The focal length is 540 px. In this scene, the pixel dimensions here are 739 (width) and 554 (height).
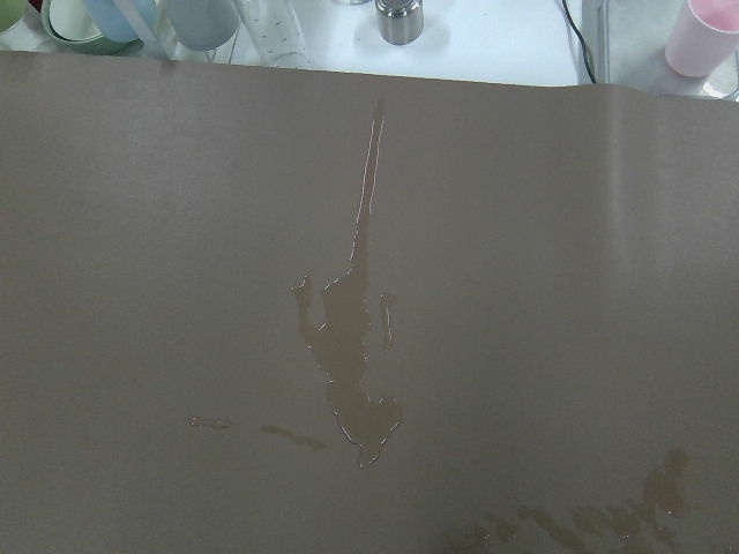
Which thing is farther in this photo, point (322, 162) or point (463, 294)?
point (322, 162)

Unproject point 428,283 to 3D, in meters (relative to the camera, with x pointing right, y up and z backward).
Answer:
(0.053, -0.003, -0.482)

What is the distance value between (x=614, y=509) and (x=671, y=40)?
465 millimetres

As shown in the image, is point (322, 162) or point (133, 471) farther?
point (322, 162)

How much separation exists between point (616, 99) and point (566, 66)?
0.524ft

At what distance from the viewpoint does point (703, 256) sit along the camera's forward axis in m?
0.458

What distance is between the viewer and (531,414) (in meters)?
0.441

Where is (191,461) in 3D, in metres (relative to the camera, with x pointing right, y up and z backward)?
(-0.155, -0.157, -0.465)

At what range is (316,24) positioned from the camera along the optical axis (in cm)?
69.8

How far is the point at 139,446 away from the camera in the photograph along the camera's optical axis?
47.4cm

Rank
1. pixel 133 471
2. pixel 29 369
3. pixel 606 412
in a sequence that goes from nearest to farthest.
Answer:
pixel 606 412 → pixel 133 471 → pixel 29 369

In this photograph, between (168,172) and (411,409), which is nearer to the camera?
(411,409)

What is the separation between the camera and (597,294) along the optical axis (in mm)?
461

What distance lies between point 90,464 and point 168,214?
241 millimetres

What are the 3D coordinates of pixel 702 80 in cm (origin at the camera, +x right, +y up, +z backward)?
(35.2, 21.2, -56.6)

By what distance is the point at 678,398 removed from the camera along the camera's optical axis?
431 millimetres

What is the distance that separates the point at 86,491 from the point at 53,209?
0.924ft

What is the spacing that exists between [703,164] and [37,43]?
0.784m

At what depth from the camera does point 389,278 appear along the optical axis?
48.8cm

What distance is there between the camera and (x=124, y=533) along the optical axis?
45.5cm

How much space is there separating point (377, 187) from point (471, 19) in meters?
0.311

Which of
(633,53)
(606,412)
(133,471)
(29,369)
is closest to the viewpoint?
(606,412)

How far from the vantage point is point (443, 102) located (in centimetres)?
53.0
